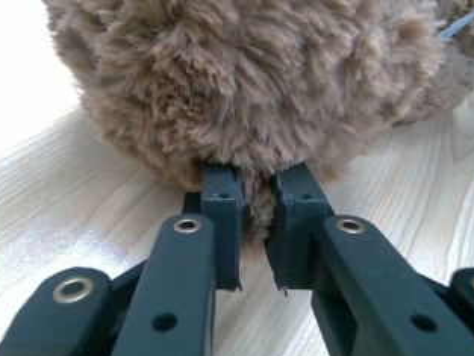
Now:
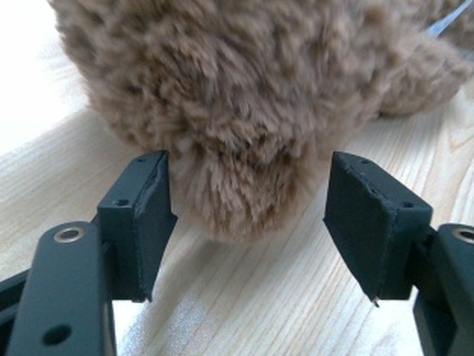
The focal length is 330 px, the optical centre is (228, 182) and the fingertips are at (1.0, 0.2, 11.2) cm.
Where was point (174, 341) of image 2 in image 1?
out of view
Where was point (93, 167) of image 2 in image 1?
[78, 173]
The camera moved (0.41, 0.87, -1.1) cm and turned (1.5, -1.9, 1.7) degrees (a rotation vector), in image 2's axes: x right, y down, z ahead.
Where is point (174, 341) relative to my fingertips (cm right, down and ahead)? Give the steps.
Match in image 1: out of view, so can't triangulate
Depth by eye ~ 11.8 cm
Right of the camera = (x - centre x) * depth / focal length = (174 - 228) * 11.8 / 330 = -1.9 cm
Down from the camera = (y - centre y) * depth / focal length = (341 - 182) * 11.8 / 330 = 5.7 cm
From the fingertips = (right, down, depth) - fingertips = (-1.9, 5.7, 11.8) - (1.0, 0.2, 11.2) = (-2.9, 5.5, 0.6) cm
Is that point where the fingertips would close? no
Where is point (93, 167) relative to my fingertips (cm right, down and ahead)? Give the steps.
Match in image 1: (78, 173)
Lens distortion: small
Without the rotation = (78, 173) rotated by (-1.5, 1.9, -1.7) degrees = (91, 186)
Parallax in y = 186 - 167 = 19 px
Pixels from centre = 186 - 182 = 4 px
Depth = (focal length * move down - pixels from centre * move ahead) / parallax = (330 * 0.87 - 4 * (-1.1)) / 19 = (287.1 - (-4.4)) / 19 = 291.5 / 19 = 15.3 cm
Right of the camera = (x - centre x) * depth / focal length = (93 - 228) * 15.3 / 330 = -6.3 cm
Down from the camera = (y - centre y) * depth / focal length = (167 - 182) * 15.3 / 330 = -0.7 cm
From the fingertips = (right, down, depth) - fingertips = (-6.3, -0.7, 15.3) - (1.0, 0.2, 11.2) = (-7.3, -0.9, 4.1) cm
Is that point where the fingertips would close? no
